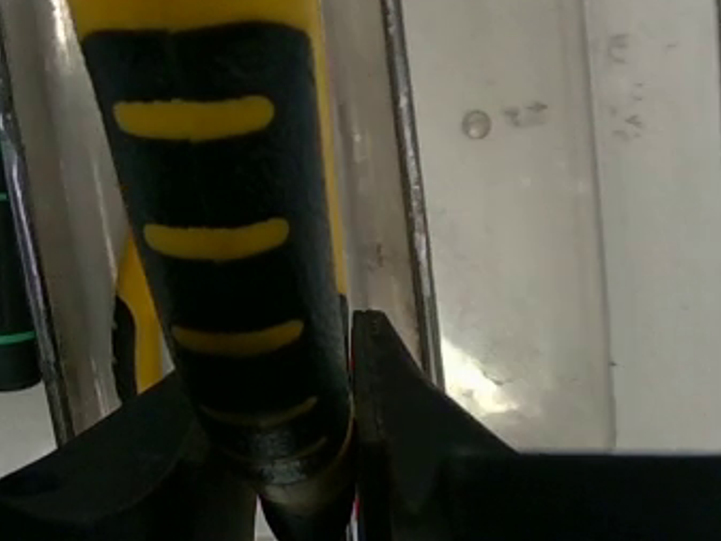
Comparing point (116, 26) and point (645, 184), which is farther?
point (645, 184)

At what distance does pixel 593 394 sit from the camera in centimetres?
26.2

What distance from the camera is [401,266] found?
0.229 m

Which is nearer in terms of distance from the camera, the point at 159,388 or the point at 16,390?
the point at 159,388

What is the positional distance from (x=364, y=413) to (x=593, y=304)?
0.578 feet

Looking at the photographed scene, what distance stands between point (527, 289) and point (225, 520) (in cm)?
17.4

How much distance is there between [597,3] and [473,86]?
4.2 centimetres

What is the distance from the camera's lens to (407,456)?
0.082 metres

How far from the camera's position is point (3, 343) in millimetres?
204

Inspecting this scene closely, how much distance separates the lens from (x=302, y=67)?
0.169 feet

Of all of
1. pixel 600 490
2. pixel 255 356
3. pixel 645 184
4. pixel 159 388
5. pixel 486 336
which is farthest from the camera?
pixel 486 336

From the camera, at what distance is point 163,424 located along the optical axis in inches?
3.62

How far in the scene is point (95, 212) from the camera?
0.704ft

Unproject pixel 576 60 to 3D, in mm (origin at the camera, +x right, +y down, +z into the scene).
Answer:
(63, -62, 244)

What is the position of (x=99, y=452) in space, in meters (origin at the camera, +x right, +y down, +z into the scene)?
(-0.026, 0.018, 0.084)

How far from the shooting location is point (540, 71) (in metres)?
0.243

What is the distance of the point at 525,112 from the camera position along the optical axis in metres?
0.244

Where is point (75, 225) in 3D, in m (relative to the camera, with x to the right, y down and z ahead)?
(-0.074, -0.012, 0.214)

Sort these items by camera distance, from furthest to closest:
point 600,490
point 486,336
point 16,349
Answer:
point 486,336, point 16,349, point 600,490

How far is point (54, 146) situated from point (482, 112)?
118 millimetres

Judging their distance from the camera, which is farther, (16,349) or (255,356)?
(16,349)

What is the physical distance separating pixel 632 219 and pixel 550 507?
21.6 cm

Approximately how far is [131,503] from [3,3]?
17.7cm
